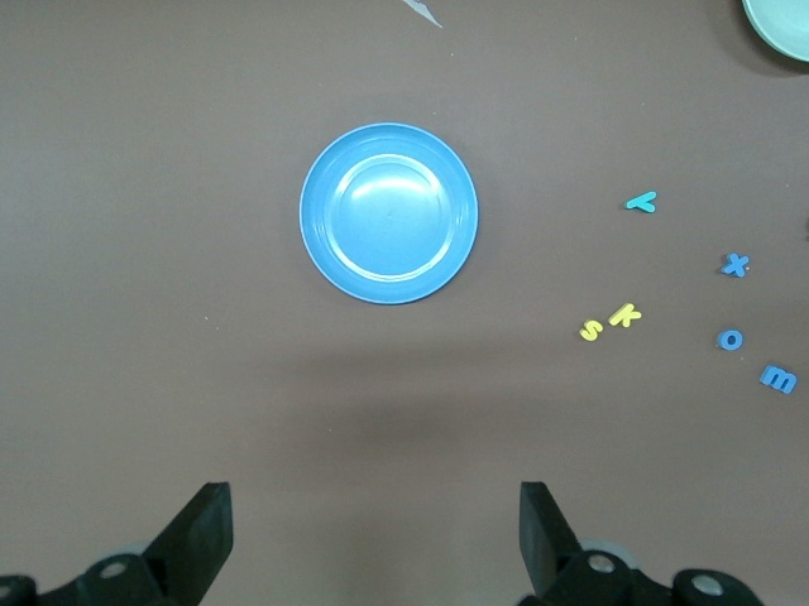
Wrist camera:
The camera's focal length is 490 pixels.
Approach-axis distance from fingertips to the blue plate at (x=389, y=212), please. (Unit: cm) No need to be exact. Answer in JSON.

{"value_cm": 41}

